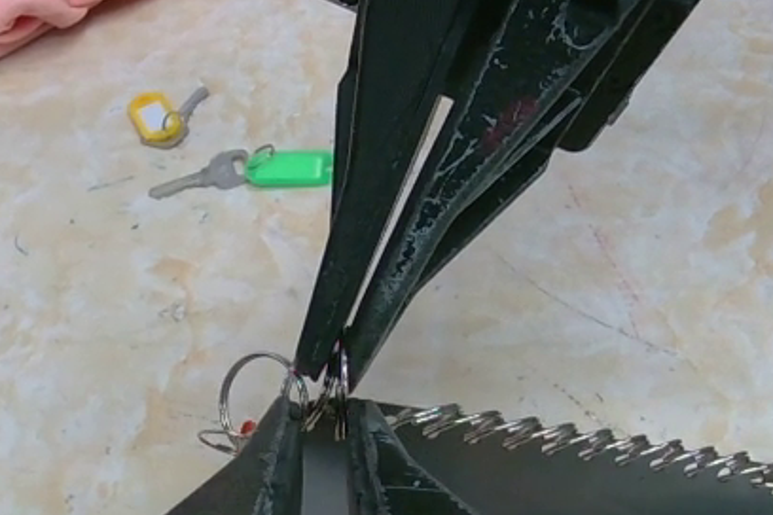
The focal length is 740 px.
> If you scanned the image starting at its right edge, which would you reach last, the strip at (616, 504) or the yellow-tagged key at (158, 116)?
The yellow-tagged key.
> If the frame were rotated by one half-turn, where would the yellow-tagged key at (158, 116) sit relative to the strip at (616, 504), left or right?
Right.
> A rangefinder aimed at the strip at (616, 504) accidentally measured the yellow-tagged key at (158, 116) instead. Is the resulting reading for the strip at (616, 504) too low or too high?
Too high.
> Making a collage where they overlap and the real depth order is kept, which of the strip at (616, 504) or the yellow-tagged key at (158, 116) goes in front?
The strip.
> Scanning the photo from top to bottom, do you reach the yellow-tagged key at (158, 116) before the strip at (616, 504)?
Yes.
